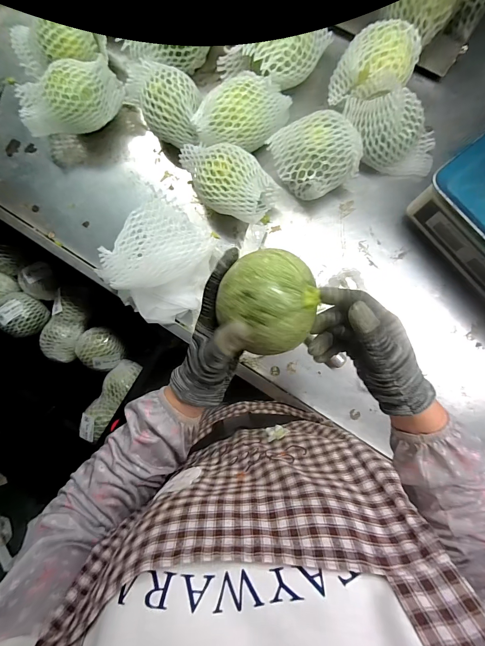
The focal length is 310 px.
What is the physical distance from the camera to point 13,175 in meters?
0.611

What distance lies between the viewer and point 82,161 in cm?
61.0

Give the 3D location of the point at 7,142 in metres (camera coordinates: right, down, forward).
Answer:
(-0.478, -0.369, 0.625)

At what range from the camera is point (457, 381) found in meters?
0.507

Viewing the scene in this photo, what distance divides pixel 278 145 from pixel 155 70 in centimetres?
23.8

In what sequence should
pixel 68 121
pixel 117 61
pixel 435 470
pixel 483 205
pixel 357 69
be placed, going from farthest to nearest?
pixel 117 61, pixel 68 121, pixel 357 69, pixel 483 205, pixel 435 470

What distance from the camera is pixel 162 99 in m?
0.501

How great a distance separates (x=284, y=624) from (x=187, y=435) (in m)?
0.188

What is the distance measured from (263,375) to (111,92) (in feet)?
1.894

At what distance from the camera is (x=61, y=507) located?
301 millimetres

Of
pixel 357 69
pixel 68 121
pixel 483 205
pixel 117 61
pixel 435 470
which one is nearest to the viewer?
pixel 435 470

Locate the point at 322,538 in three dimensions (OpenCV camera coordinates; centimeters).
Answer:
(4.9, 13.2, 18.8)

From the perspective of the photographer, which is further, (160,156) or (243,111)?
(160,156)

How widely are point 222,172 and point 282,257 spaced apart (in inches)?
11.12

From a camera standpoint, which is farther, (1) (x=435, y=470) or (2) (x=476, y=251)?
(2) (x=476, y=251)

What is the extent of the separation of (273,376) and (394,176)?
0.412 meters

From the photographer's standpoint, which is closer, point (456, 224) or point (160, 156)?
point (456, 224)

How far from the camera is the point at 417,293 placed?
0.523 meters

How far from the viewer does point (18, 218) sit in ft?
1.952

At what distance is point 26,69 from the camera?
58.9 cm

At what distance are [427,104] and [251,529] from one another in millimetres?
715

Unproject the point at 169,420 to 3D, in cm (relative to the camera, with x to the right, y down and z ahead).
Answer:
(-7.2, 9.7, 30.4)

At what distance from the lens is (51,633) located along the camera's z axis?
7.24 inches
